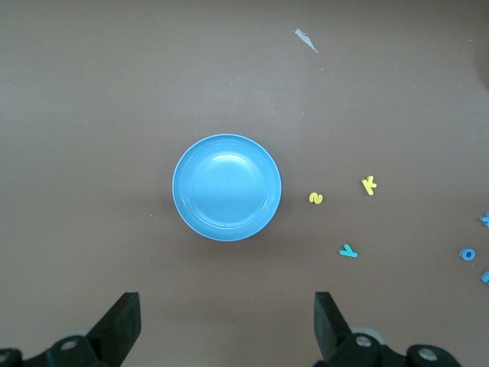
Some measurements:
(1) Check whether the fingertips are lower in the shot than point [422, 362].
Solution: no
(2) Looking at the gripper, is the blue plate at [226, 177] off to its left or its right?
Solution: left
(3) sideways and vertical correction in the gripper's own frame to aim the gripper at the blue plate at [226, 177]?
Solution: left by 0.028 metres / up by 0.045 metres
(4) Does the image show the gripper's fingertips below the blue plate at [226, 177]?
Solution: yes
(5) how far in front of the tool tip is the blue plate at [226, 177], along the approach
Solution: 0.396 metres
